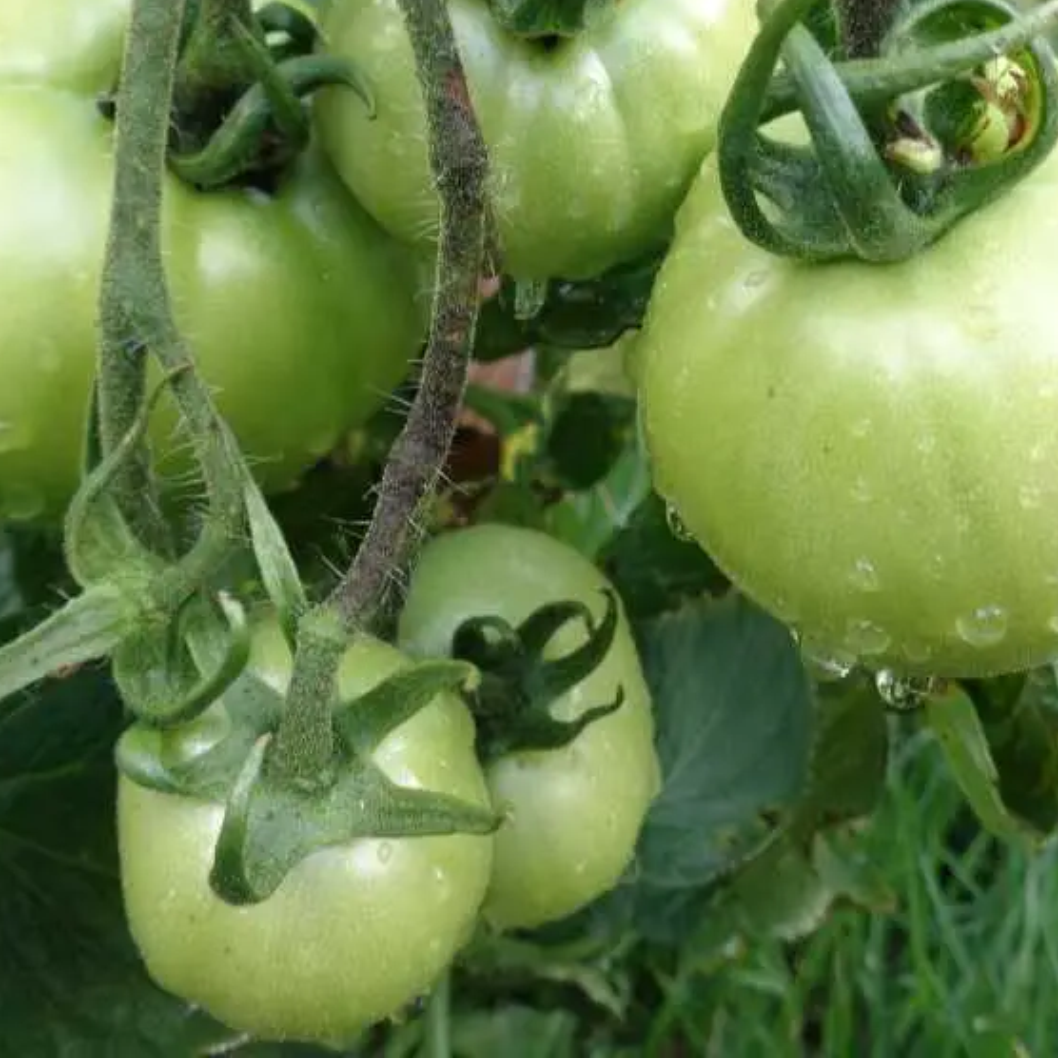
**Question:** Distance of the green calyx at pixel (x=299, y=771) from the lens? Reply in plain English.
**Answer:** The depth of the green calyx at pixel (x=299, y=771) is 0.270 m.

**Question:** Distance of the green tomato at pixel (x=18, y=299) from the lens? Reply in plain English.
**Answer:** The depth of the green tomato at pixel (x=18, y=299) is 0.301 m.

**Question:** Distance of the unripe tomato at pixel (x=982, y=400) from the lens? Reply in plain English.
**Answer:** The depth of the unripe tomato at pixel (x=982, y=400) is 0.252 m.

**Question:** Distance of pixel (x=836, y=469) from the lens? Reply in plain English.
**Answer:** The depth of pixel (x=836, y=469) is 0.257 m.

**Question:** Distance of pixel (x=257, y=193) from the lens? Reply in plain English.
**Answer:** The depth of pixel (x=257, y=193) is 0.313 m.

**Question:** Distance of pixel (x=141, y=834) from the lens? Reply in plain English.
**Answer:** The depth of pixel (x=141, y=834) is 0.285 m.

